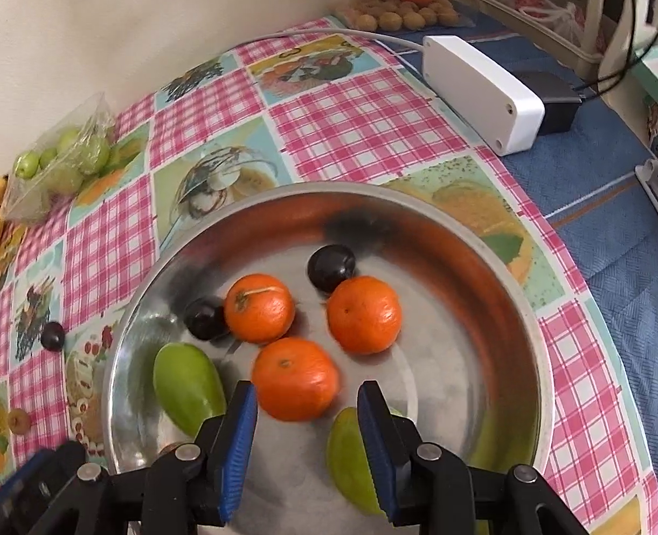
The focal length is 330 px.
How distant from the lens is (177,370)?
14.5cm

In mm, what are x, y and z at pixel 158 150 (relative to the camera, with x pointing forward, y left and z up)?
(279, 163, 119)

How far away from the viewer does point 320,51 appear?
0.304 m

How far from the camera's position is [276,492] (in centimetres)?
13.9

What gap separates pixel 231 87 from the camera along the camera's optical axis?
305 millimetres

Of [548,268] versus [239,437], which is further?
[548,268]

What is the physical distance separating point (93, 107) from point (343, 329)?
43.7 cm

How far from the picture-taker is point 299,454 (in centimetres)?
14.6

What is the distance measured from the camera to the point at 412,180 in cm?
20.5

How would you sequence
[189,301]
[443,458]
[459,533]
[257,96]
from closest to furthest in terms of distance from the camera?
[459,533], [443,458], [189,301], [257,96]

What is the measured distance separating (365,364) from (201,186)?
182 mm

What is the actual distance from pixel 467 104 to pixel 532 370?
0.191m

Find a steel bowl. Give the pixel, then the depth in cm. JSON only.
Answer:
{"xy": [468, 322], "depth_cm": 15.3}

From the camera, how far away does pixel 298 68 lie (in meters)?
0.291

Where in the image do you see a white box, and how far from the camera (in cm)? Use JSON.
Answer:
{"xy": [484, 92], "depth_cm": 18.6}

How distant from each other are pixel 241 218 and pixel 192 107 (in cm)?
21.6

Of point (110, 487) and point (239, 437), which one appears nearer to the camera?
point (110, 487)

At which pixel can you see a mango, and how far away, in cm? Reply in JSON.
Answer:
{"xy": [350, 463], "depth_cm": 11.5}

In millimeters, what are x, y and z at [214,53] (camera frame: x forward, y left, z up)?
(355, 143, 291)

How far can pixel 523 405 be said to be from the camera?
0.116 m
